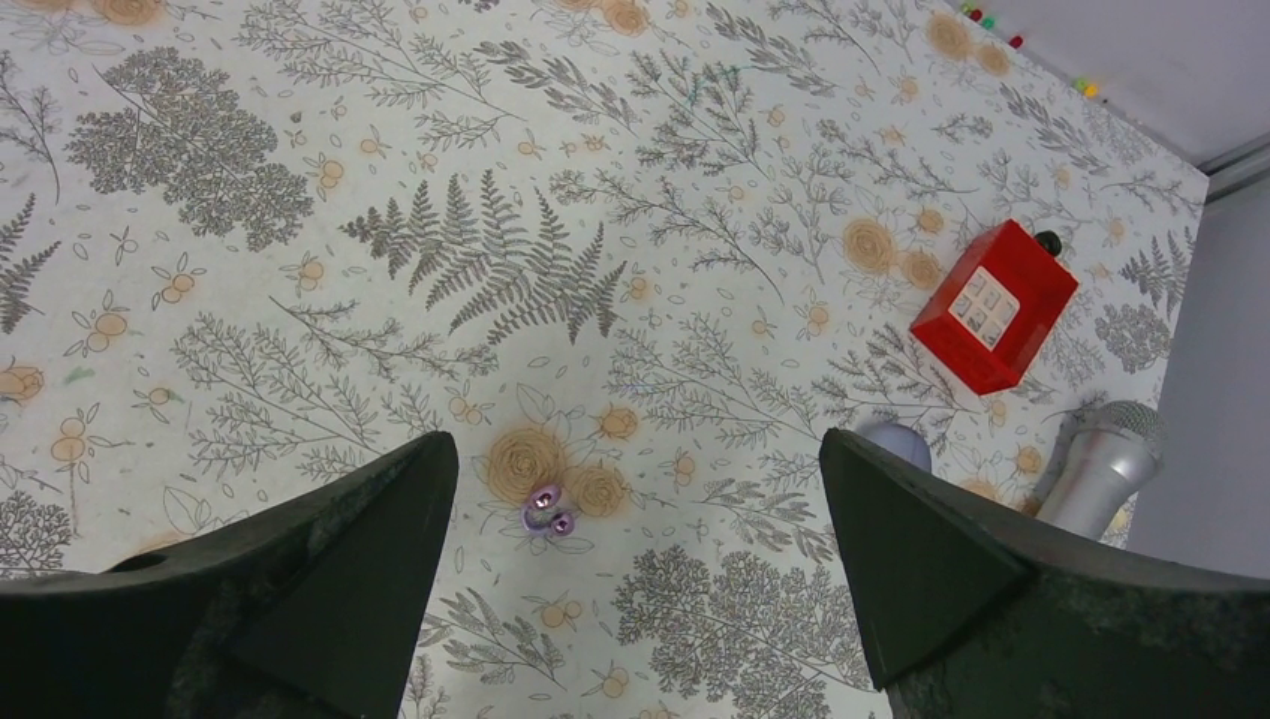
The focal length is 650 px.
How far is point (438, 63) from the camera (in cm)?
38.7
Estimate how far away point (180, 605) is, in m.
0.062
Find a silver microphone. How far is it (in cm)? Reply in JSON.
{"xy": [1101, 466], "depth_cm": 39.2}
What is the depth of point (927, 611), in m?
0.095
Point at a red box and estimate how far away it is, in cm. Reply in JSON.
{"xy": [992, 307], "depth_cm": 44.2}
